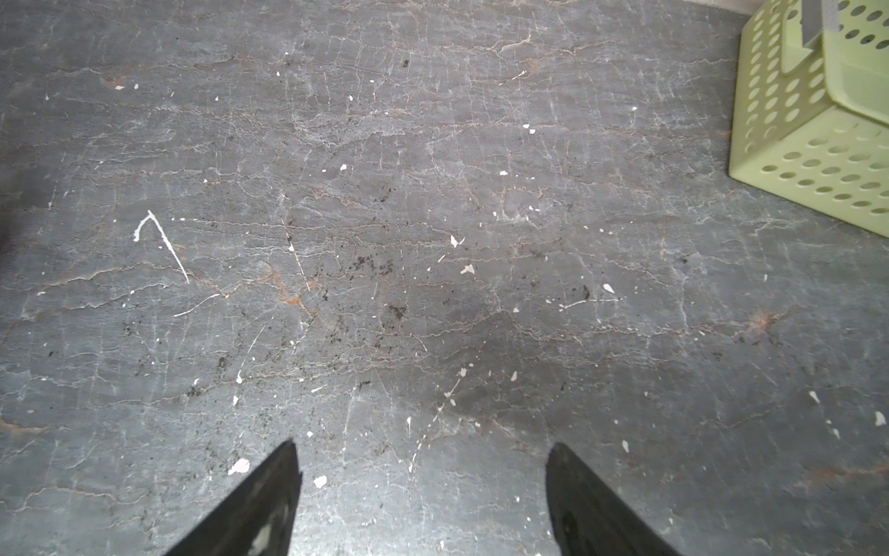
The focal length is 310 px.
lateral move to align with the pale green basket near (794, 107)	Right 11.2 in
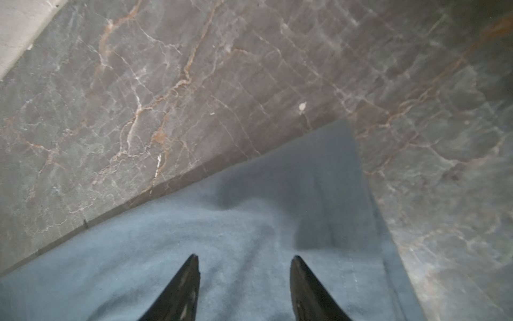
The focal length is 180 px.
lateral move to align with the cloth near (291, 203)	Right 1.2 in
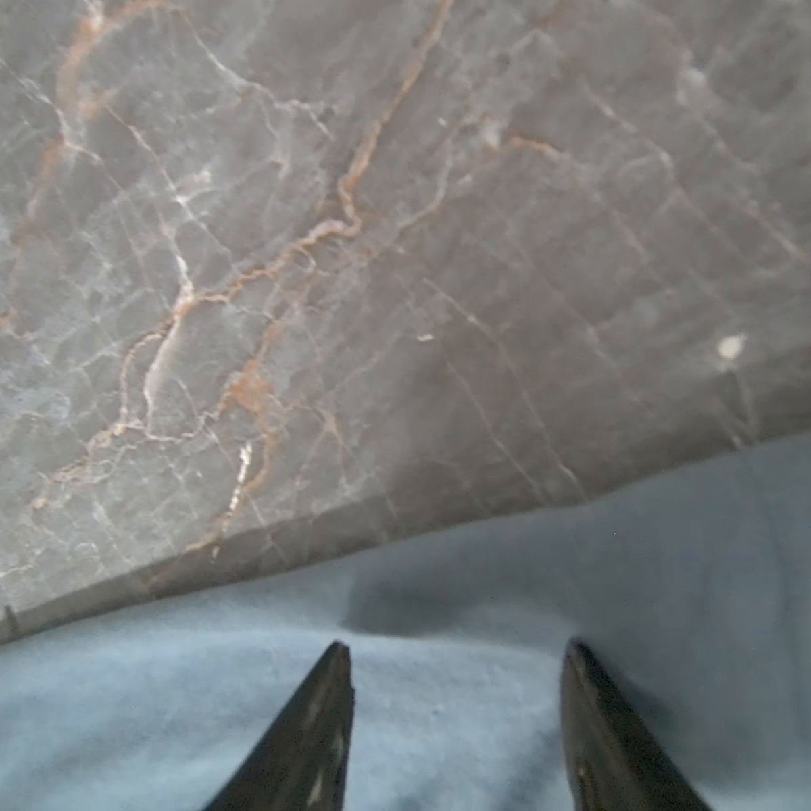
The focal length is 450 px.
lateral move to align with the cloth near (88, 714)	Left 4.6 in
